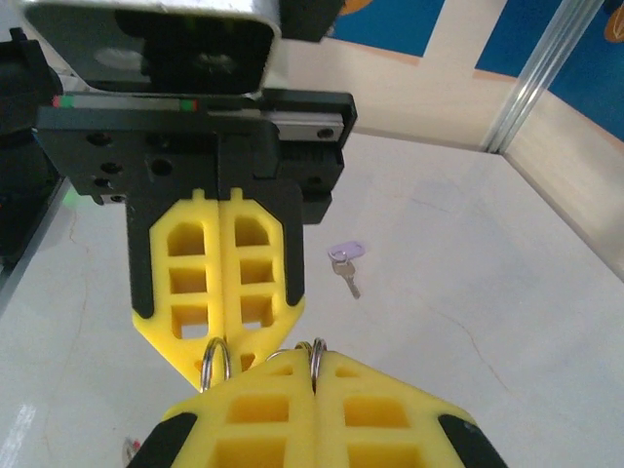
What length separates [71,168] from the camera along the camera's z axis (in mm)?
121

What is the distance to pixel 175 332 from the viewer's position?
11.1 centimetres

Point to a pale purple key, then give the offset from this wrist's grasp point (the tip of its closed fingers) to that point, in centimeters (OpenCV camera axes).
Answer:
[344, 256], offset (3.7, -0.8, 33.4)

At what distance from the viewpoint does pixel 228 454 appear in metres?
0.061

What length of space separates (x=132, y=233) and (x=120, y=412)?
0.211m

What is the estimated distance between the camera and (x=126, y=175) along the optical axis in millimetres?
128

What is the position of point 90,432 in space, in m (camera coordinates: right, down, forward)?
(-0.143, 0.129, 0.247)

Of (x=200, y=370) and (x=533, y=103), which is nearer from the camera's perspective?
(x=200, y=370)

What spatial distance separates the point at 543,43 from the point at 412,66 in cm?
23.8

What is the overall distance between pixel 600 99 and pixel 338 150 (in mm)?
671

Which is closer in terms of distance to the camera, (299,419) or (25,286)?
(299,419)

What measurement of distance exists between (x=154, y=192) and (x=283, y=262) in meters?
0.043

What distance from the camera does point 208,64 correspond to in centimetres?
9.3

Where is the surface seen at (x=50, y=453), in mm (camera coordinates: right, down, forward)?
(-160, 135, 234)

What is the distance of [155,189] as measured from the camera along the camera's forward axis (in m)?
0.111

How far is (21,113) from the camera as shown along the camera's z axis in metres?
0.311

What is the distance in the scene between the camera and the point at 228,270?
112 millimetres

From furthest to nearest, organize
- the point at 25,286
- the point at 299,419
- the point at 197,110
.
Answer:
the point at 25,286, the point at 197,110, the point at 299,419
